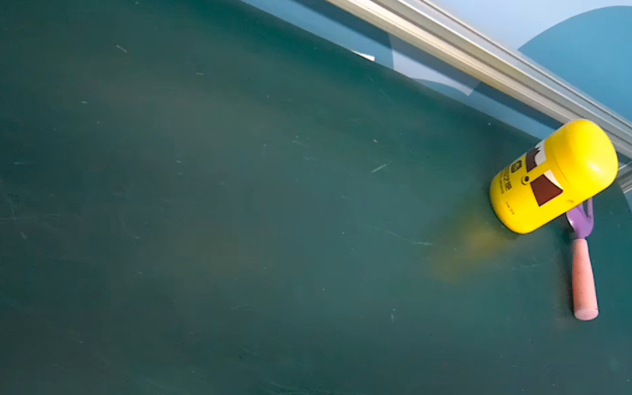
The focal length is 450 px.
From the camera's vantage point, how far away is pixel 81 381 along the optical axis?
0.228 metres

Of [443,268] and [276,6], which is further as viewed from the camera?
[276,6]

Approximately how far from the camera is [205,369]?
255 mm

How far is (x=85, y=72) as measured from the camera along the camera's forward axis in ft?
1.009

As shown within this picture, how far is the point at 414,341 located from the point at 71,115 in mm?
264

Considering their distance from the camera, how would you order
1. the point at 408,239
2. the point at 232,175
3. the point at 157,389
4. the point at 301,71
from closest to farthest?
the point at 157,389
the point at 232,175
the point at 408,239
the point at 301,71

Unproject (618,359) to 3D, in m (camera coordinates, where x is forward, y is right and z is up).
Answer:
(0.460, 0.352, -0.176)

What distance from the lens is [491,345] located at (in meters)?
0.370

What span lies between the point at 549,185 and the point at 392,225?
163mm

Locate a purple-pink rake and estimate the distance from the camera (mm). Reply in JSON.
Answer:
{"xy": [584, 274], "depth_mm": 463}

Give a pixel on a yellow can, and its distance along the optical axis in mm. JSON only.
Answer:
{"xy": [552, 176], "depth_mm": 401}

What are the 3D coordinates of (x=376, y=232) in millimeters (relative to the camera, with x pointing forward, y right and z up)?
(365, 51, -29)

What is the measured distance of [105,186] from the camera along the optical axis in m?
0.280

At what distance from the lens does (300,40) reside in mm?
425

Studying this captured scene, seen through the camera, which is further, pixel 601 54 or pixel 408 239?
pixel 601 54

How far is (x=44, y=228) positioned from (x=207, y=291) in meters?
0.086

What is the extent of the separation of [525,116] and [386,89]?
0.211m

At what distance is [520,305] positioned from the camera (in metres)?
0.413

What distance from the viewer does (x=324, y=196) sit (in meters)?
0.355
